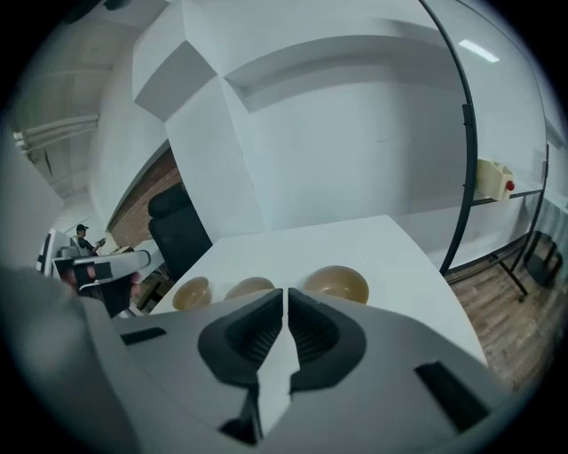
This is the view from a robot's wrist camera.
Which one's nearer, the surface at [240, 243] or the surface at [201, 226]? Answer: surface at [240, 243]
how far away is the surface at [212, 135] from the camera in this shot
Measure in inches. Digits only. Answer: 17.7
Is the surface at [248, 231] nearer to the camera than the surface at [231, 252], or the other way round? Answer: surface at [231, 252]
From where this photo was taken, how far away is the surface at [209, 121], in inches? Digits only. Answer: 16.7
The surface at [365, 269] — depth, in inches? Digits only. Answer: 10.9
